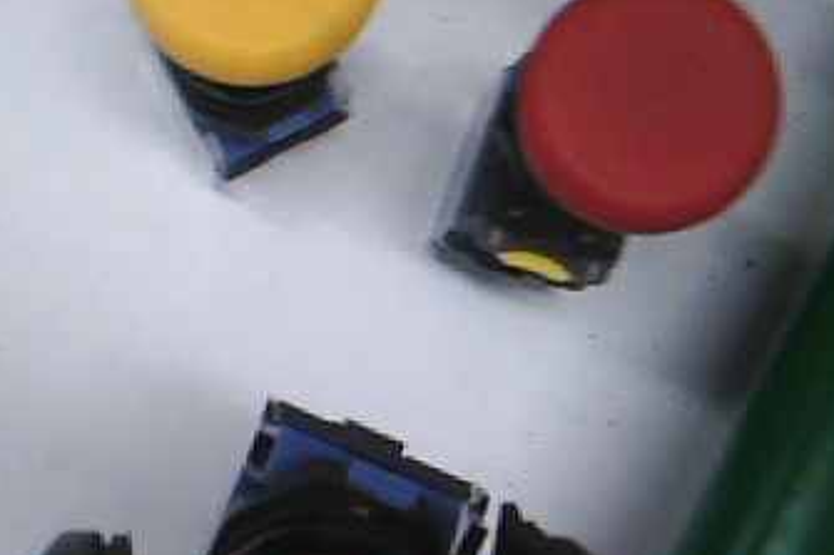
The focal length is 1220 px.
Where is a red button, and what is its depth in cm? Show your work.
Location: (648, 85)
Edge pixels: (554, 198), (742, 10)
Size in the image = √((742 - 554)² + (198 - 10)²) = 266 px
Physical size ≈ 3.8 cm
Distance from the camera = focal length × physical size / size in the image = 1220 × 3.8 / 266 = 17.4 cm
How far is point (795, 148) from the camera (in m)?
0.256
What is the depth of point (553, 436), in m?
0.248
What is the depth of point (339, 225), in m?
0.247
